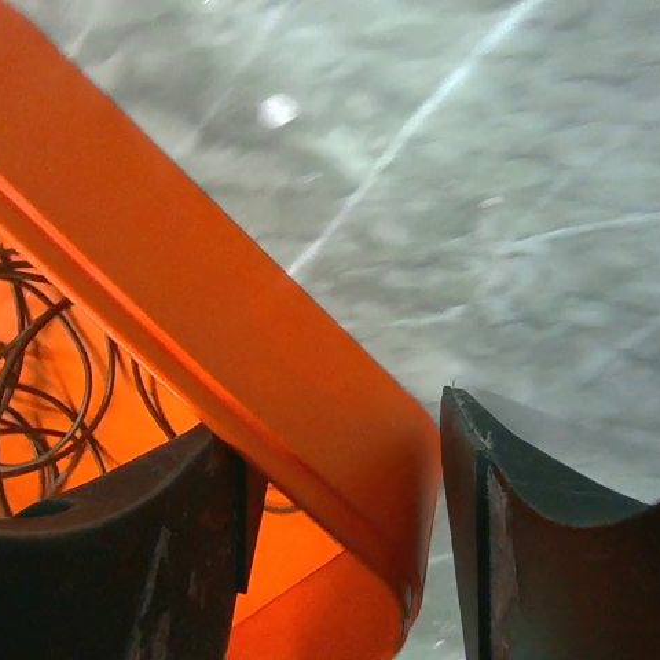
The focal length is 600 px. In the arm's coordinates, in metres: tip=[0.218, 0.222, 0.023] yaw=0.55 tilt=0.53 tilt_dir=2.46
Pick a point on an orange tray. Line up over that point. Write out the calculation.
Orange tray: at (11, 134)
Spot straight below the gripper: (357, 402)
Offset right in the picture ≈ -0.061 m
Offset up in the picture ≈ 0.065 m
Picture right, in the arm's axes = (cos(yaw), sin(yaw)) = (cos(0.55), sin(0.55)) = (0.853, 0.523)
Picture up, in the arm's axes = (-sin(yaw), cos(yaw)) = (-0.523, 0.853)
Move = offset right × picture right + offset up × picture up = -0.061 × (0.853, 0.523) + 0.065 × (-0.523, 0.853) = (-0.086, 0.024) m
New position = tip + move = (0.218, 0.222) + (-0.086, 0.024) = (0.132, 0.246) m
Distance to move = √((-0.086)² + 0.024²) = 0.089 m
Lined up to begin with (within 0.02 m)? 0.089 ≥ 0.02, so no
